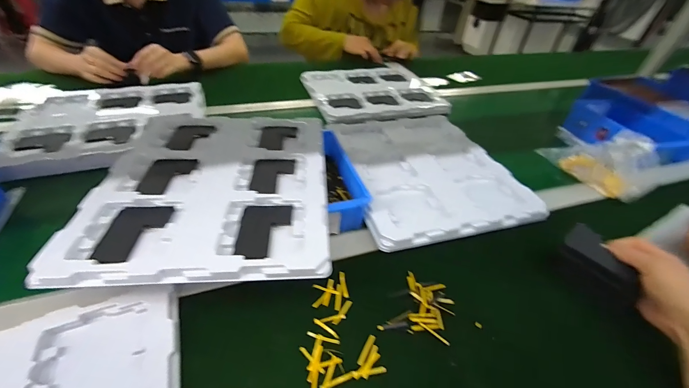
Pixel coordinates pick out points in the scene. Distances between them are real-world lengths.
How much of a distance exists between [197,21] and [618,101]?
1206mm

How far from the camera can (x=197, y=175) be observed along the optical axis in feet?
1.33

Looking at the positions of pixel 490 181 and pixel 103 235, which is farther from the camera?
pixel 490 181

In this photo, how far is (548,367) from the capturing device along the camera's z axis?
330 millimetres

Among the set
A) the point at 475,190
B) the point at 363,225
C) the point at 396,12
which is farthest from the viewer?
the point at 396,12

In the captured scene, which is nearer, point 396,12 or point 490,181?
point 490,181

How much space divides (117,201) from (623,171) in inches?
30.83

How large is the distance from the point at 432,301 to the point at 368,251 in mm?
103

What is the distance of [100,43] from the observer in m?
0.85

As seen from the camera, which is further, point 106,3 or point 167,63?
point 106,3

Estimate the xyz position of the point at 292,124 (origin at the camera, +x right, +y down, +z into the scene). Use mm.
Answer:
(-93, -124, 528)

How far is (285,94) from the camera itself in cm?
100.2

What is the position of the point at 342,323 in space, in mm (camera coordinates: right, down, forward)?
(-2, 145, 330)

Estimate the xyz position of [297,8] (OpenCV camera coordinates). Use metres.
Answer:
(-0.160, -0.635, 1.016)

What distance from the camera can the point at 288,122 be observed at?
1.727 feet

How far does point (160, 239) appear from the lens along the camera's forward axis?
318 millimetres

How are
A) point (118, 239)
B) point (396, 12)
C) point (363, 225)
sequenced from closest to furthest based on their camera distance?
1. point (118, 239)
2. point (363, 225)
3. point (396, 12)

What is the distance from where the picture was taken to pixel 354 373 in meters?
0.29

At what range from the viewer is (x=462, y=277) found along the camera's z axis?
382 mm

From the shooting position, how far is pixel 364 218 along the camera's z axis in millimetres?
432

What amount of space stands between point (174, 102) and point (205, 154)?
12.17 inches

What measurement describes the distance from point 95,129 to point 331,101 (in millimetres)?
486

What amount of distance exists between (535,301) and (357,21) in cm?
104.2
